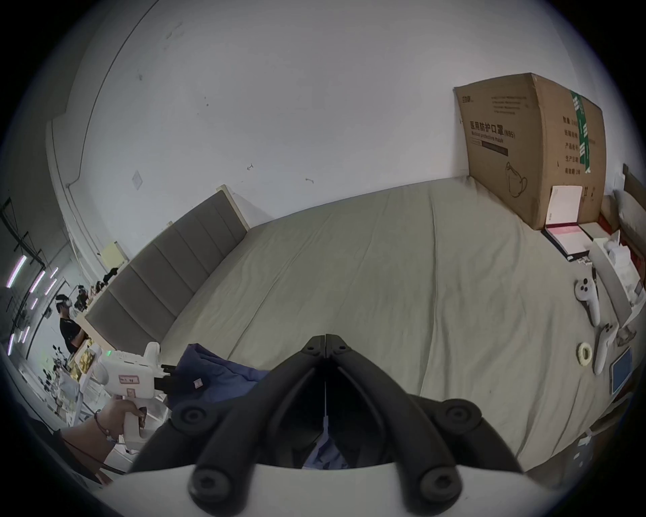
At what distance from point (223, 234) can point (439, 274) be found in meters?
1.166

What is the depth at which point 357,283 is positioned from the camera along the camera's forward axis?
503 mm

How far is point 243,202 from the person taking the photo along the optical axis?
124.1cm

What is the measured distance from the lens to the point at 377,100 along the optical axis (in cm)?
70.9

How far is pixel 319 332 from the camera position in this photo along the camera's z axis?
424mm

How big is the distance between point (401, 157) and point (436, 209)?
419 millimetres

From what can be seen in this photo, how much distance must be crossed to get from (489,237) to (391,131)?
0.710m

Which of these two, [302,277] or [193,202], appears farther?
[193,202]

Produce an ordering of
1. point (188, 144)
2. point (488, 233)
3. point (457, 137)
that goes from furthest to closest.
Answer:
point (188, 144) > point (457, 137) > point (488, 233)

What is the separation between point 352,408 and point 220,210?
130.2 cm

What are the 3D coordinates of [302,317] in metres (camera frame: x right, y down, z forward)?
(-0.052, 0.152, 0.478)

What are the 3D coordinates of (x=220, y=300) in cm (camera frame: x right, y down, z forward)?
(-41.6, 16.9, 69.7)

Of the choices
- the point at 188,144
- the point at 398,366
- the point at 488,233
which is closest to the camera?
the point at 398,366

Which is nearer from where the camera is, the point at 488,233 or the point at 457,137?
the point at 488,233

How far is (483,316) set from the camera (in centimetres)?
28.5

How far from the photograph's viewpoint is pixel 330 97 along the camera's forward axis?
743 millimetres

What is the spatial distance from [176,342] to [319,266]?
0.664 metres

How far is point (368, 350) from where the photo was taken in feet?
1.128

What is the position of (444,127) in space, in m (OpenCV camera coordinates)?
(0.633, -0.680, 0.703)

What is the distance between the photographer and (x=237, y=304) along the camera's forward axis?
0.627m

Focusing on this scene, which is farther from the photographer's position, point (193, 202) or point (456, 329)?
point (193, 202)

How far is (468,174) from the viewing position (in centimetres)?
81.1

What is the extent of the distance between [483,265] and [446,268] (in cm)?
10.4
